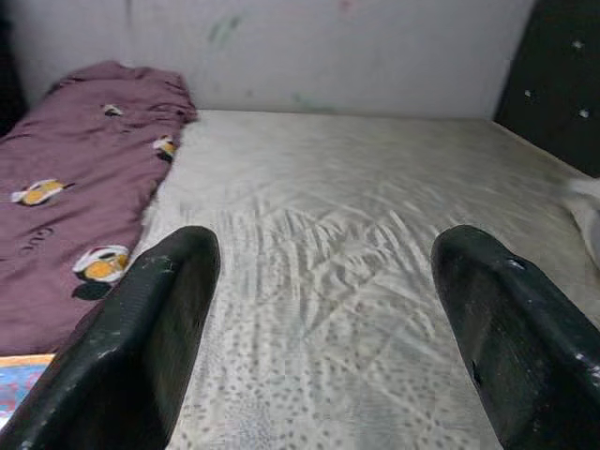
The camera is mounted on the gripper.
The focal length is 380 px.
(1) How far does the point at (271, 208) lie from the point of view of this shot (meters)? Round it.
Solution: It's 0.85 m away.
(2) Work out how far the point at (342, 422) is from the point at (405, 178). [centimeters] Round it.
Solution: 73 cm or so.
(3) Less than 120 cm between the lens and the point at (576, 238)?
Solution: yes
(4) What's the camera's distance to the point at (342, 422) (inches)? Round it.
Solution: Close to 18 in.
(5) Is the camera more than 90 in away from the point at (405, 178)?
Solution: no
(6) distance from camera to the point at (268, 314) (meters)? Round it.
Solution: Around 0.59 m.
